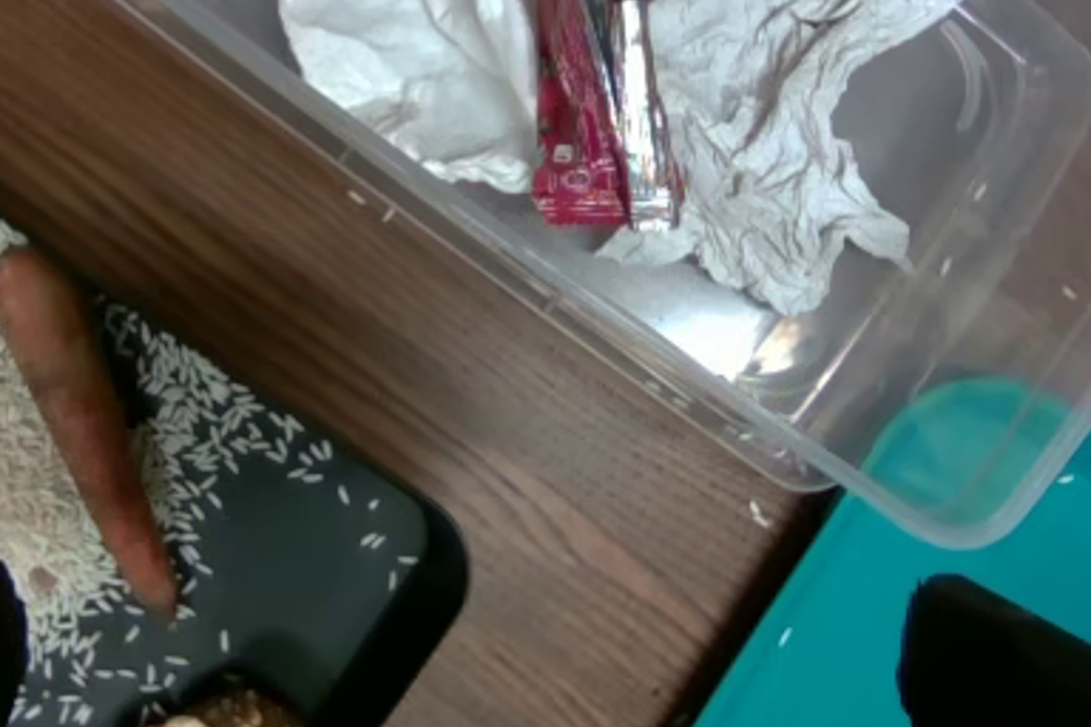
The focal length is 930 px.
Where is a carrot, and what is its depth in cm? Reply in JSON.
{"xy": [80, 424], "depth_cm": 27.8}
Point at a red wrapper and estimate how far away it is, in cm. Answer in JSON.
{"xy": [569, 55], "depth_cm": 26.2}
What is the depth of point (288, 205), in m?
0.305
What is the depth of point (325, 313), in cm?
30.7
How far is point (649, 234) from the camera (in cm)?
29.7
